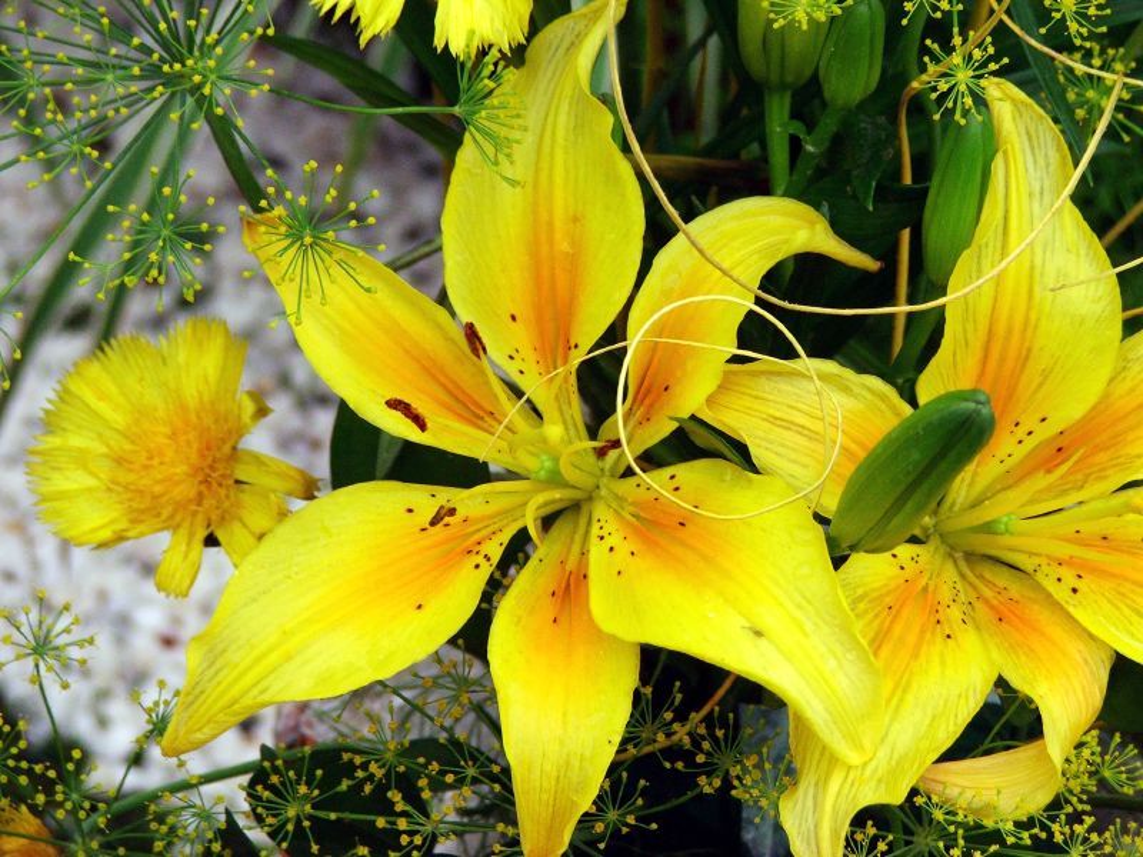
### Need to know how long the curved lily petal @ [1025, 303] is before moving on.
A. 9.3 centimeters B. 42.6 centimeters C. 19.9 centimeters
A

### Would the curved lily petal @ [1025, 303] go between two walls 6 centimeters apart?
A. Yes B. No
A

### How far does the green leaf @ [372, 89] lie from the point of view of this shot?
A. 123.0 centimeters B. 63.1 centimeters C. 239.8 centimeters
B

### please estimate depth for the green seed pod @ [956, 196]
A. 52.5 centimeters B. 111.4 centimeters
A

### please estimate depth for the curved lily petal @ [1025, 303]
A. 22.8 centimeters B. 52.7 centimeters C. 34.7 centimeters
B

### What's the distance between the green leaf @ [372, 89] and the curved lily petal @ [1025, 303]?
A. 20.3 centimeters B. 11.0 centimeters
A

